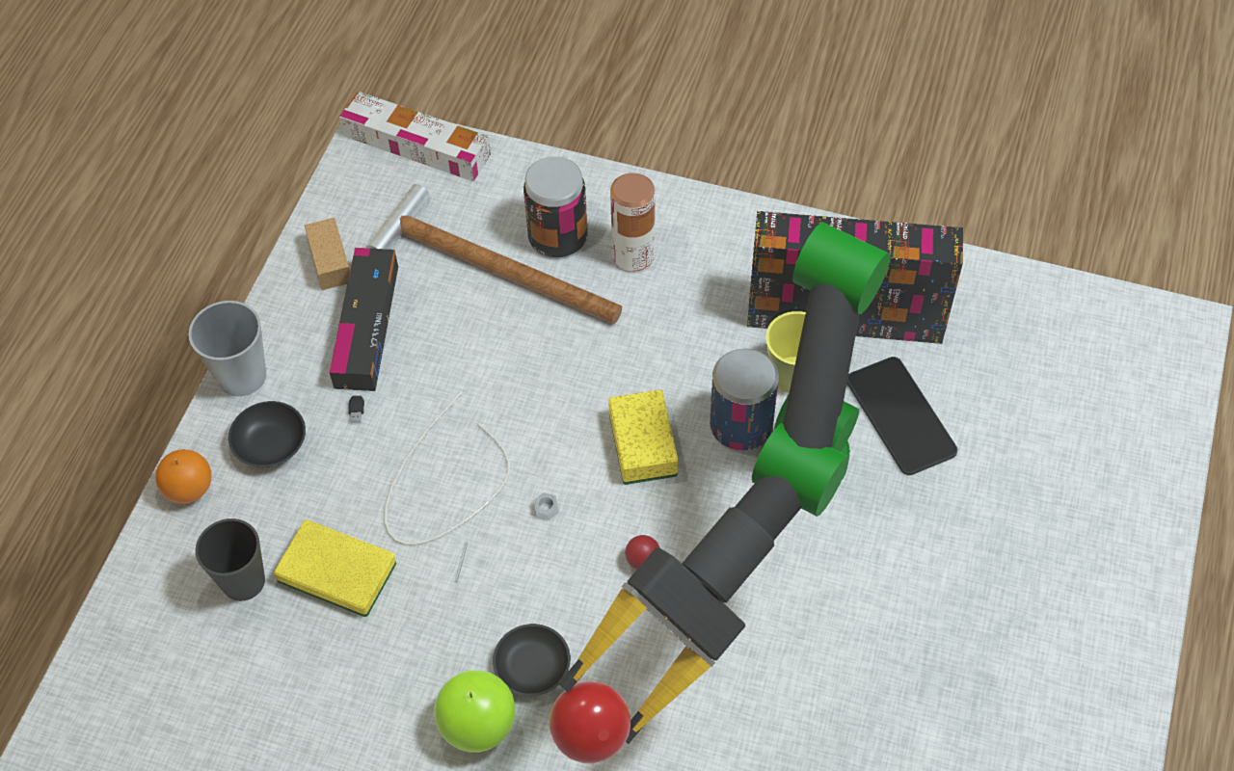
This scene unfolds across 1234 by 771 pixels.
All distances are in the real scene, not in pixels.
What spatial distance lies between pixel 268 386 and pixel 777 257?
624 millimetres

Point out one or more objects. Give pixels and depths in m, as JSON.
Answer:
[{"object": "can", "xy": [632, 222], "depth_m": 1.996}, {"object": "box", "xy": [328, 252], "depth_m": 2.066}]

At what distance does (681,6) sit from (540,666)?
75.56 inches

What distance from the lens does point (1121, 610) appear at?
182.6cm

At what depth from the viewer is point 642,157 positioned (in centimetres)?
316.8

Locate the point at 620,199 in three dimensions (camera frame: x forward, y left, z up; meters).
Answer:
(1.976, -0.004, 0.220)

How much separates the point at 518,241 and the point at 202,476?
0.498 meters

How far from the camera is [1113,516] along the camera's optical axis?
188.8 centimetres

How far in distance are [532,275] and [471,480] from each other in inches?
11.09

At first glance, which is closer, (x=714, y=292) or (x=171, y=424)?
(x=714, y=292)

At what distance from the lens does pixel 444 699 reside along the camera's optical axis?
1.711 meters

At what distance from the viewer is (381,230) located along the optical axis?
6.869 ft

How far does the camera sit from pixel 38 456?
9.310 feet

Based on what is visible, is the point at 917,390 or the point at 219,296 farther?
the point at 219,296

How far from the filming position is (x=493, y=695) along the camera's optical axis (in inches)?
67.27

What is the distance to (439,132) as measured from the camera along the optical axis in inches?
85.06

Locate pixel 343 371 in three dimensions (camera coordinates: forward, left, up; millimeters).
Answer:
(1967, 321, 16)

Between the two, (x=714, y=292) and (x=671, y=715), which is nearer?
(x=671, y=715)
